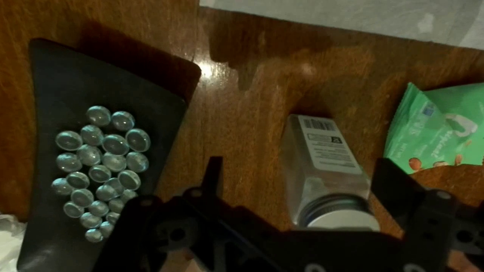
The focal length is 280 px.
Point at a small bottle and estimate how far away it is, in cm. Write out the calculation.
Position in the image: (325, 151)
Edges: (284, 180), (362, 168)
Size in pixels = √((362 - 284)² + (180 - 168)²) = 79 px
True size ≈ 5.0 cm
Distance = focal length × true size / size in pixels = 280 × 5.0 / 79 = 17.7 cm
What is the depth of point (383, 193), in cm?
14.6
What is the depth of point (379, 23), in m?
0.19
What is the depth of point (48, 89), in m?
0.19
